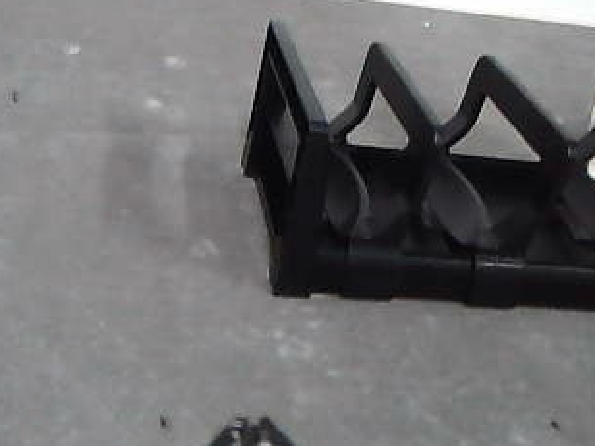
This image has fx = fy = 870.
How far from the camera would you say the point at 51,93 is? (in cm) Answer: The point at 51,93 sits about 49.0 cm away.
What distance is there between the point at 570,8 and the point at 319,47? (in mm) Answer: It comes to 295 mm.
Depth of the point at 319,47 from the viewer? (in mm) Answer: I'd estimate 644 mm.
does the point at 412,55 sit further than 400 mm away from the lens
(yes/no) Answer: yes
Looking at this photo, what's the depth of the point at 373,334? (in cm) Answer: Its depth is about 35.6 cm.
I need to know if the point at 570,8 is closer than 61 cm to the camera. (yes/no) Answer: no
